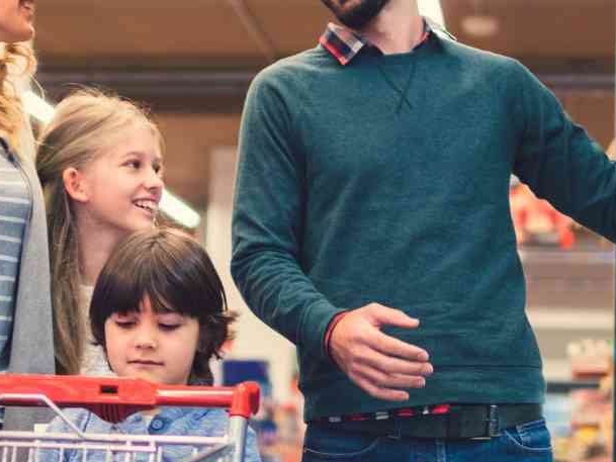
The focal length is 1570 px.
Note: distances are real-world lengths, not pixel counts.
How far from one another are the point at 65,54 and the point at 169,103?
112 cm

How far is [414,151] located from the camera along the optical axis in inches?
95.6

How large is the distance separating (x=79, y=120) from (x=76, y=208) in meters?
0.18

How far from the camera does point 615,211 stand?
255cm

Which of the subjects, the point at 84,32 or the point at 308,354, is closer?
the point at 308,354

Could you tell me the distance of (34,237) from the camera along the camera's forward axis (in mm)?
2516

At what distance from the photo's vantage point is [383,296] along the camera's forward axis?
2393 mm

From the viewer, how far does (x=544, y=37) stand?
13436 millimetres

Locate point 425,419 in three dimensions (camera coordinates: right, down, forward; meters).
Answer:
(0.17, 0.28, 2.31)

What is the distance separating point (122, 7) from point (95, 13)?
0.32 meters

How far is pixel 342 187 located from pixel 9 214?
0.52 meters

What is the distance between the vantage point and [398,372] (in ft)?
6.98

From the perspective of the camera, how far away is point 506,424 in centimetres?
236

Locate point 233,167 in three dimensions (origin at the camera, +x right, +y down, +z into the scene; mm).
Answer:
(-852, -724, 17945)

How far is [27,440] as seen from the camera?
1929 millimetres

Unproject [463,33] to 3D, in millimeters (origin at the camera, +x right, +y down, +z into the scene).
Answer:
(1306, -1652, 13197)

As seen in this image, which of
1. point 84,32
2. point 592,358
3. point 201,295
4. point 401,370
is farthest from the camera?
point 84,32

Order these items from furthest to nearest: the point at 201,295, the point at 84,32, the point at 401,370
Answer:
the point at 84,32 → the point at 201,295 → the point at 401,370

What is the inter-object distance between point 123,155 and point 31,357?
21.5 inches

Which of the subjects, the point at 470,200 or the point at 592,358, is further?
the point at 592,358

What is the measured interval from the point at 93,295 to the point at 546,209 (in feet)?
30.0

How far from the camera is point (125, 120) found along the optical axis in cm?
297

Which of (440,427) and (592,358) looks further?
(592,358)
